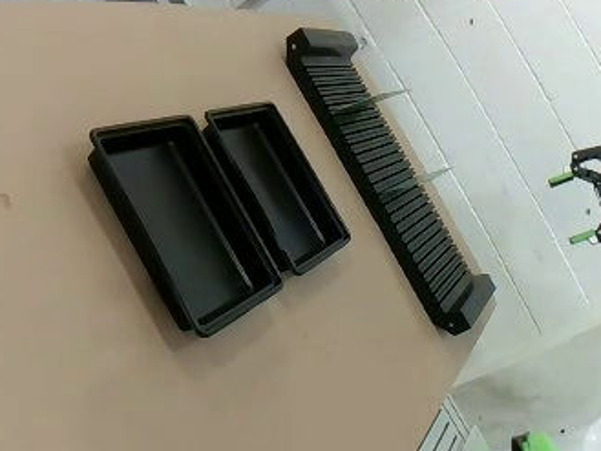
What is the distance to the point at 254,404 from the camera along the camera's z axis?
558 millimetres

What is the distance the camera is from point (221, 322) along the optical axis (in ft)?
1.760

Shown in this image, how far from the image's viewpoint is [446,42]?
202.2cm

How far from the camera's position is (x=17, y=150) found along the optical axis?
481mm

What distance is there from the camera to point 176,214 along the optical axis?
0.591 metres

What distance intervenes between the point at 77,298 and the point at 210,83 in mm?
353

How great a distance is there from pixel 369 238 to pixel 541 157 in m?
1.283

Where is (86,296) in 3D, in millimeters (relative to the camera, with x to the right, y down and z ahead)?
(-160, 52, 474)

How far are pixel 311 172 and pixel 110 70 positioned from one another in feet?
0.865

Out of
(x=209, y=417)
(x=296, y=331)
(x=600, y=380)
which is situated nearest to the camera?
(x=209, y=417)

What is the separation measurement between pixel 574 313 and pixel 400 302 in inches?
53.91

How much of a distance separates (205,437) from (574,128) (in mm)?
1721

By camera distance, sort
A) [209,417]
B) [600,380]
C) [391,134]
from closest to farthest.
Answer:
[209,417]
[391,134]
[600,380]

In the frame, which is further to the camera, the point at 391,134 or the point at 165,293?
the point at 391,134

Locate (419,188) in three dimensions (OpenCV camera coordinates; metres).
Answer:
(0.186, -0.059, 1.029)

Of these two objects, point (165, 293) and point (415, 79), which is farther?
point (415, 79)

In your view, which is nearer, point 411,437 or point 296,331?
point 296,331

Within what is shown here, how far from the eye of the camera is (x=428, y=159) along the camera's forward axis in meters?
2.121

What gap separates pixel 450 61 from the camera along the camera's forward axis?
6.652 feet

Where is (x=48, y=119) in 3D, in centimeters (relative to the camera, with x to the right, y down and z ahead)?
(-21.1, -8.9, 52.1)

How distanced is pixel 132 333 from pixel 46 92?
220 millimetres

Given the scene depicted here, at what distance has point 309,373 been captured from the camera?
63.5 cm

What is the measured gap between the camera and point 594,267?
1.927m
